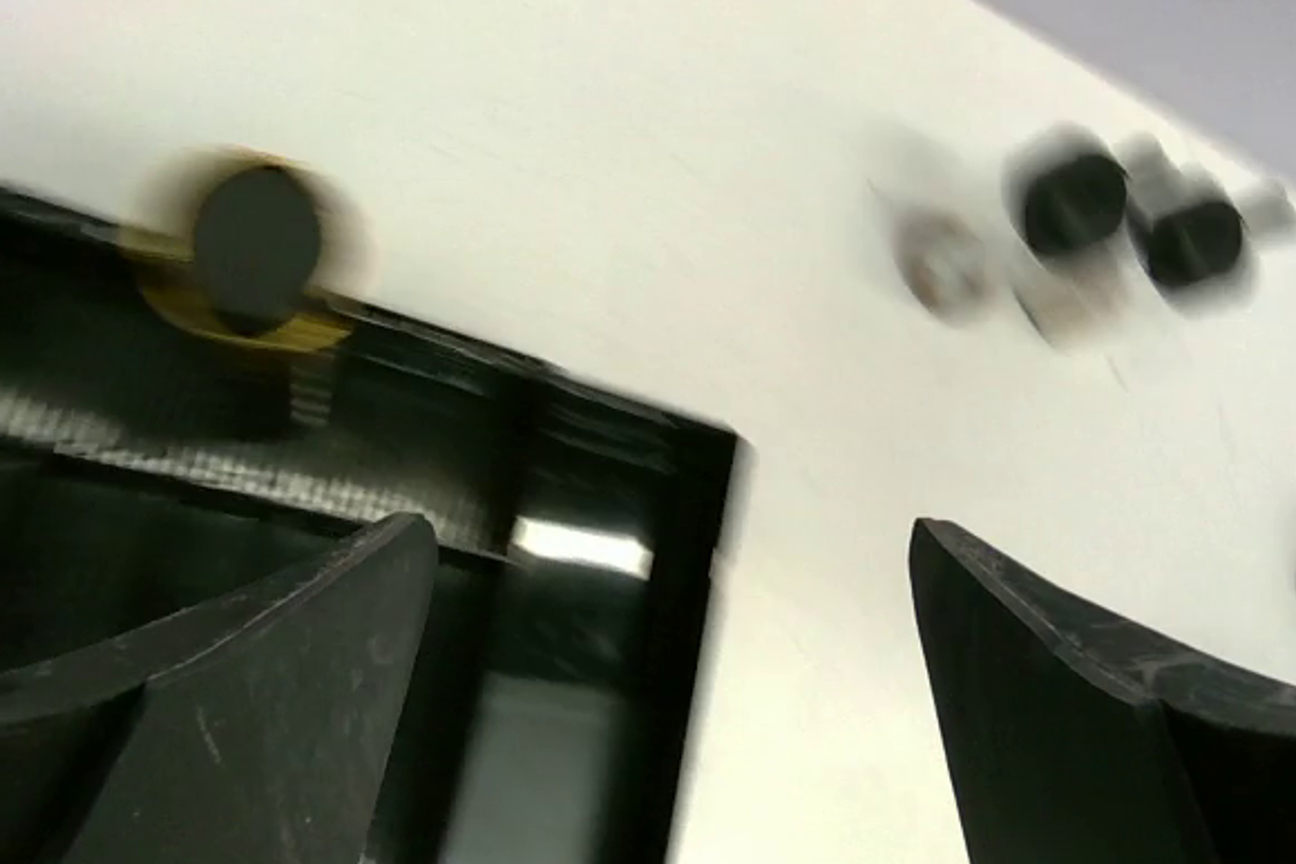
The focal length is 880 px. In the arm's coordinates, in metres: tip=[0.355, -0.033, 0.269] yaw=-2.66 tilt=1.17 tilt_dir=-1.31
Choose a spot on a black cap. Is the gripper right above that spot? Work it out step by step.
Black cap: at (258, 251)
Going straight down, the gripper lands at: (419, 598)
Error right in the image: about -0.069 m
Error up in the image: about 0.070 m
Image right, in the arm's axes = (cos(yaw), sin(yaw)) = (cos(-2.66), sin(-2.66)) = (-0.886, -0.463)
Image up, in the arm's axes = (-sin(yaw), cos(yaw)) = (0.463, -0.886)
Move = error right * image right + error up * image up = -0.069 * (-0.886, -0.463) + 0.070 * (0.463, -0.886) = (0.094, -0.030) m
Target = tip + move = (0.355, -0.033) + (0.094, -0.030) = (0.449, -0.063) m
Length of the move = sqrt(0.094^2 + (-0.030)^2) = 0.099 m
Lined up (within 0.02 m)? 0.099 >= 0.02, so no
